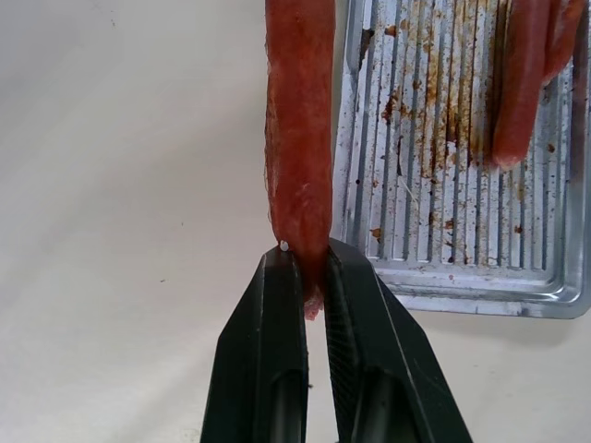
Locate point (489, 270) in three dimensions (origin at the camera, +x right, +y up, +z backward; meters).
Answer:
(0.106, -0.027, -0.191)

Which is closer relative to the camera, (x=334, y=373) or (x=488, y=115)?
(x=334, y=373)

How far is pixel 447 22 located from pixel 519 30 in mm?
35

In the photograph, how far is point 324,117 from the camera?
8.5cm

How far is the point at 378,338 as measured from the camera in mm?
62

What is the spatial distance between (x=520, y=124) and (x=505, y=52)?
0.041m

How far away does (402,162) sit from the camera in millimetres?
186

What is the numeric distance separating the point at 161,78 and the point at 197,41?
0.085 feet

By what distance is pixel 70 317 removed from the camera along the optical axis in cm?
17.2

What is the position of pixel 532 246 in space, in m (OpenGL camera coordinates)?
(0.131, -0.014, -0.194)

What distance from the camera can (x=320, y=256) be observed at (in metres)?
0.087

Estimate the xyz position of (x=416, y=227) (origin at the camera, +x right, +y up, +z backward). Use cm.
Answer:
(6.5, -0.4, -18.7)

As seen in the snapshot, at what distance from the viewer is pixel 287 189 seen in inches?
3.29

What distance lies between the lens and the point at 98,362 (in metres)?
0.174

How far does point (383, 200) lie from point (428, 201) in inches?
0.97

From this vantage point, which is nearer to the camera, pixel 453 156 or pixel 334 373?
pixel 334 373

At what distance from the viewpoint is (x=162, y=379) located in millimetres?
177

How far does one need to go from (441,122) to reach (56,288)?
20.8 cm

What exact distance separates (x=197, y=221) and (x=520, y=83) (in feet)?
0.577

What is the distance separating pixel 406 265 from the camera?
186 mm

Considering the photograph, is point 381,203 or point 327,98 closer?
point 327,98
